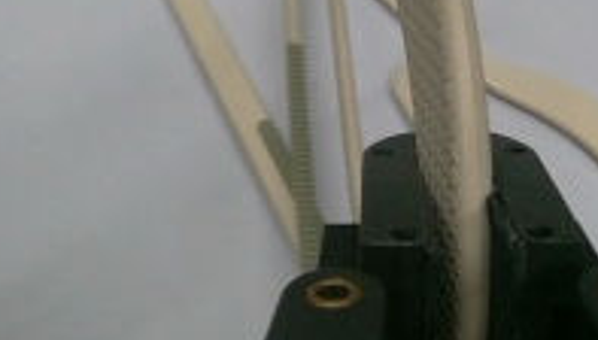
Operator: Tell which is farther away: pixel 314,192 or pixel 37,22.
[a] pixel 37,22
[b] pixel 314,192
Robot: a
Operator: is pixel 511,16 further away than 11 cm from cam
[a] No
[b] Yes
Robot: b
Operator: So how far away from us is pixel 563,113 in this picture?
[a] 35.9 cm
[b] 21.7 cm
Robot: b
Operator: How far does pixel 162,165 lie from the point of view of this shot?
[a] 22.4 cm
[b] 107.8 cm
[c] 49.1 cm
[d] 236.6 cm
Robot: a
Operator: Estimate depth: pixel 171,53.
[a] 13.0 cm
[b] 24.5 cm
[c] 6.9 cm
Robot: b
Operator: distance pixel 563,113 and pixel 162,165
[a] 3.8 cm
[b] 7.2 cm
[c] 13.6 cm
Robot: c
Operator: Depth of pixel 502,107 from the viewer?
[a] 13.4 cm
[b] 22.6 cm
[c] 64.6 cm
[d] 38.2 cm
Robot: b
